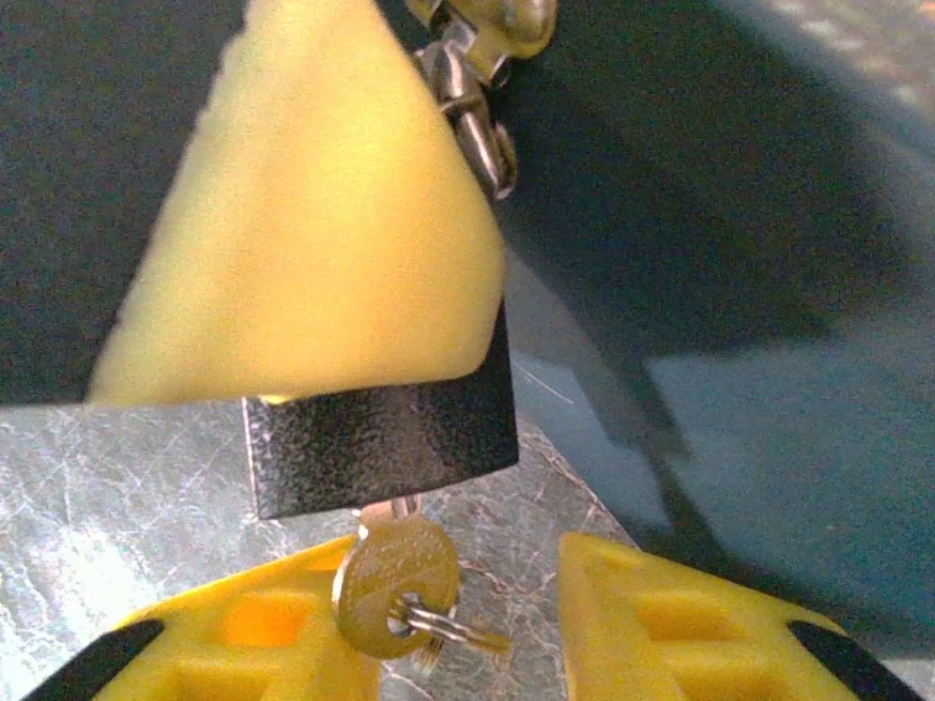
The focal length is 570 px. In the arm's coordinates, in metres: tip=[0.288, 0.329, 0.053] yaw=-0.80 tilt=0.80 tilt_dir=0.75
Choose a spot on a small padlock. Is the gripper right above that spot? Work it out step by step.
Small padlock: pixel (383, 441)
Spot straight below the gripper: (471, 558)
Error right in the image ≈ -0.011 m
Error up in the image ≈ 0.013 m
Image right, in the arm's axes = (cos(yaw), sin(yaw)) = (cos(-0.80), sin(-0.80)) = (0.697, -0.717)
Image up, in the arm's axes = (-sin(yaw), cos(yaw)) = (0.717, 0.697)
Move = error right × image right + error up × image up = -0.011 × (0.697, -0.717) + 0.013 × (0.717, 0.697) = (0.002, 0.017) m
Goal = tip + move = (0.288, 0.329) + (0.002, 0.017) = (0.290, 0.346) m
Length of the move = √(0.002² + 0.017²) = 0.017 m
Lined up (within 0.02 m)? 0.017 < 0.02, so yes
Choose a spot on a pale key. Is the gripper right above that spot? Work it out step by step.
Pale key: pixel (395, 573)
Spot straight below the gripper: (471, 558)
Error right in the image ≈ -0.011 m
Error up in the image ≈ -0.001 m
Image right, in the arm's axes = (cos(yaw), sin(yaw)) = (cos(-0.80), sin(-0.80)) = (0.697, -0.717)
Image up, in the arm's axes = (-sin(yaw), cos(yaw)) = (0.717, 0.697)
Move = error right × image right + error up × image up = -0.011 × (0.697, -0.717) + (-0.001) × (0.717, 0.697) = (-0.008, 0.007) m
Goal = tip + move = (0.288, 0.329) + (-0.008, 0.007) = (0.280, 0.336) m
Length of the move = √((-0.008)² + 0.007²) = 0.011 m
Lined up (within 0.02 m)? 0.011 < 0.02, so yes
